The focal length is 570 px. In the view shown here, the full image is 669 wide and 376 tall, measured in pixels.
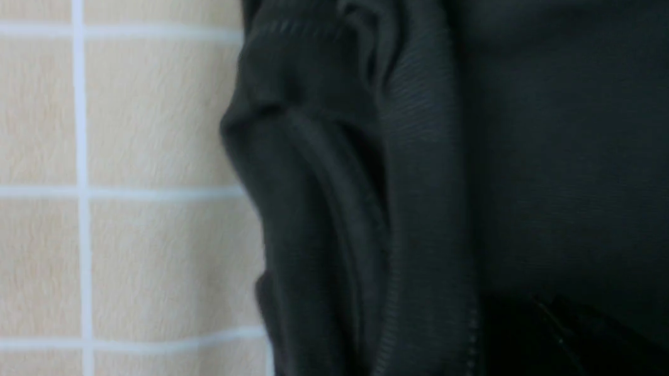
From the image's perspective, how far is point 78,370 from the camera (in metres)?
0.136

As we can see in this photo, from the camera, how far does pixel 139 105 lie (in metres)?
0.132

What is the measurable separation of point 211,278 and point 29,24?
72 millimetres

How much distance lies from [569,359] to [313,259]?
1.97 inches

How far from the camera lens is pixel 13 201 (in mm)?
131

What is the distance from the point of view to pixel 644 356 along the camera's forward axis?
95mm

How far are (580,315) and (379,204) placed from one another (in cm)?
4.3

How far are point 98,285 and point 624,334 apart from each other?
0.371ft

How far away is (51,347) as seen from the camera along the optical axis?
135 mm

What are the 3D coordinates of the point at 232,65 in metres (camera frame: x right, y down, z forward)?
(-0.024, -0.029, 0.135)

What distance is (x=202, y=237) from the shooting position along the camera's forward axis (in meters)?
0.138

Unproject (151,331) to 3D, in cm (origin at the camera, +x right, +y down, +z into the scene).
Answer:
(-4.5, 3.5, 13.8)

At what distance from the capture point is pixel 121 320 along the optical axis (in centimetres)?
13.7

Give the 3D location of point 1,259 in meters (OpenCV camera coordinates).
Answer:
(-0.077, 0.017, 0.131)

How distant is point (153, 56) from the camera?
0.131 metres

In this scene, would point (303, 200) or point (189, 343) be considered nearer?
point (303, 200)

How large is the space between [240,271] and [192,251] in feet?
0.042

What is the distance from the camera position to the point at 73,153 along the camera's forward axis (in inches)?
5.20
